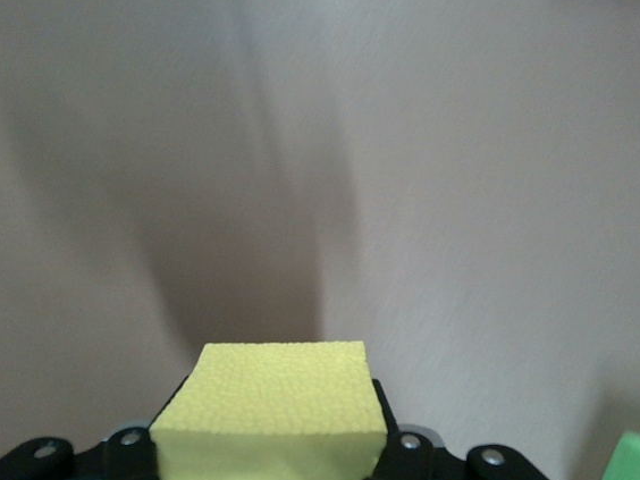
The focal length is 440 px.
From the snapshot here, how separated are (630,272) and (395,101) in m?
0.14

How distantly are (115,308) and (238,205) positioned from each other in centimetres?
7.9

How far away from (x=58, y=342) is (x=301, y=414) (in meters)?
0.16

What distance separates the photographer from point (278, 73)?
7.58 inches

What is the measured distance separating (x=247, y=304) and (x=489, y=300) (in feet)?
0.38

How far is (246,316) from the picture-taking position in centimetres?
21.1

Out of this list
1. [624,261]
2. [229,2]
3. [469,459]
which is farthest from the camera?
[624,261]

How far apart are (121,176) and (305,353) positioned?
0.397ft

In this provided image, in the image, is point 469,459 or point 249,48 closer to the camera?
point 469,459

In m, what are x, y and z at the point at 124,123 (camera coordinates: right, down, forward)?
(-0.088, -0.052, 0.195)

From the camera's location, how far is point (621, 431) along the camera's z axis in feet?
0.74

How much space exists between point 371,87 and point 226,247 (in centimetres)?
9.8

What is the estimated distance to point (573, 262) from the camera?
0.689 feet

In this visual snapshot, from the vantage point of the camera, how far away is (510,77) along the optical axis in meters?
0.20

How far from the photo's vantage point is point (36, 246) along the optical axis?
0.20m

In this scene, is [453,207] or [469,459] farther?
[453,207]

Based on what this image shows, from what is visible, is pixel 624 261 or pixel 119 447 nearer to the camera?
pixel 119 447

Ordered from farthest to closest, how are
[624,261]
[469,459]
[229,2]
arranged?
[624,261] → [229,2] → [469,459]

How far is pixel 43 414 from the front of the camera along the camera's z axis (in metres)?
0.22

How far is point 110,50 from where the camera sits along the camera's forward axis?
190 mm

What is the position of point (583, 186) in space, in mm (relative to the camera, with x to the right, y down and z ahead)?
(121, -24, 204)

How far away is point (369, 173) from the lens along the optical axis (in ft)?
0.66

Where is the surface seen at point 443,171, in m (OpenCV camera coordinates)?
(0.056, -0.031, 0.201)
